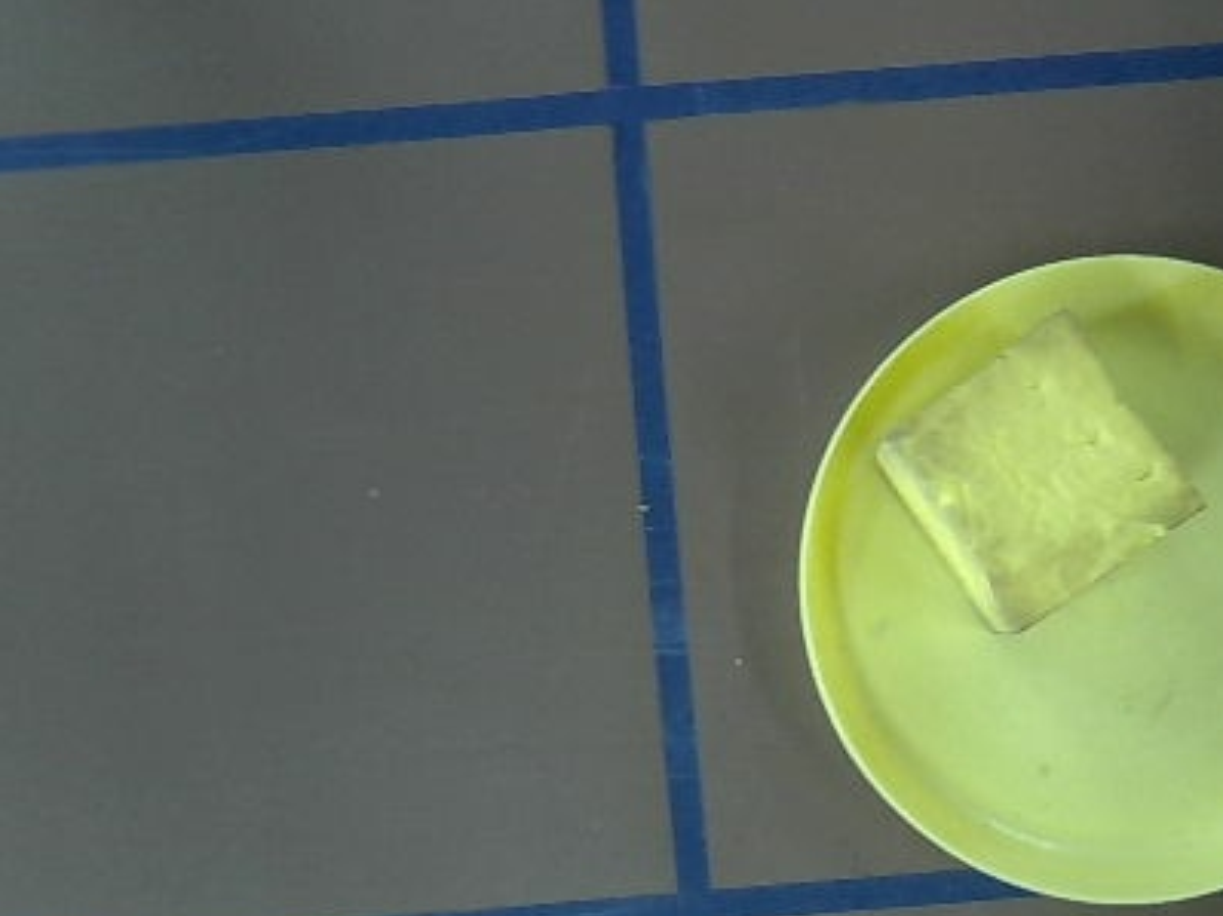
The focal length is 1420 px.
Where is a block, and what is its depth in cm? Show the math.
Position in the image: (1040, 470)
Edges: (932, 549), (1129, 409)
Size in the image = √((1129 − 932)² + (549 − 409)²) = 242 px
Physical size ≈ 6.1 cm
Depth = focal length × physical size / size in the image = 1420 × 6.1 / 242 = 35.8 cm
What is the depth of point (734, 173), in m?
0.412
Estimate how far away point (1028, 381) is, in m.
0.359
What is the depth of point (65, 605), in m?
0.414
